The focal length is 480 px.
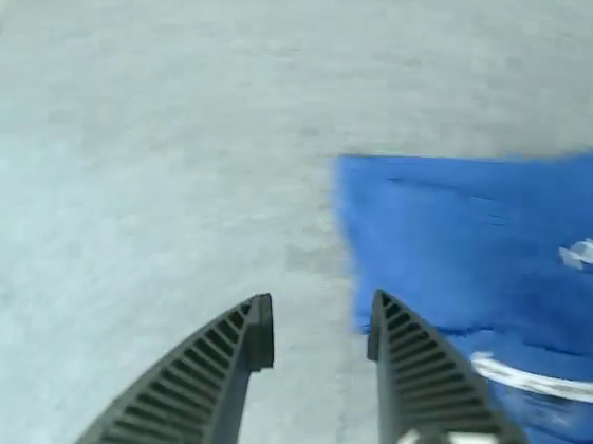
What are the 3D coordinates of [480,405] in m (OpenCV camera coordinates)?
(0.034, 0.033, 0.087)

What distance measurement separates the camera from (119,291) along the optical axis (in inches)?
14.47

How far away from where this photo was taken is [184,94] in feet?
1.322

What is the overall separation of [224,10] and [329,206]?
0.668 ft

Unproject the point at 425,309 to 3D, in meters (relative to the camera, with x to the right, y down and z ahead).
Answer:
(0.086, 0.058, 0.318)

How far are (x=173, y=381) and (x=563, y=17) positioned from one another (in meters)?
0.388

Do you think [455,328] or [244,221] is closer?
[455,328]

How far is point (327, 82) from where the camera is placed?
0.379 metres

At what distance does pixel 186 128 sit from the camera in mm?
394

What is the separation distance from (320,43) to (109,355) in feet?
0.961

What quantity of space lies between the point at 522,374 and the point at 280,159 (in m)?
0.222

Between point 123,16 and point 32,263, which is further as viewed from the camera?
point 123,16

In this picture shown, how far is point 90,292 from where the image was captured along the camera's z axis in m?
0.372

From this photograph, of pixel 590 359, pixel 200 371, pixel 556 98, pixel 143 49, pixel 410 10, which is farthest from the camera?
pixel 143 49

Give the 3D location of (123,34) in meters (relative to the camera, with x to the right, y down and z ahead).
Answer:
(-0.155, -0.168, 0.432)

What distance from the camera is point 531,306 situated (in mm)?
305

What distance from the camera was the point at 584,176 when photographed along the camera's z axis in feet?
1.054

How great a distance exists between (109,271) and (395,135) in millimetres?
243

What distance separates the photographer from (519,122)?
34.1 centimetres

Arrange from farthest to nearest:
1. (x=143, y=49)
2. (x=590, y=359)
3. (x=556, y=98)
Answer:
(x=143, y=49) → (x=556, y=98) → (x=590, y=359)

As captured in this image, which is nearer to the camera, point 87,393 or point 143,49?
point 87,393

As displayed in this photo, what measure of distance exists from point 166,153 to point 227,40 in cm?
11.1

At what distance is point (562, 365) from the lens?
0.959 ft
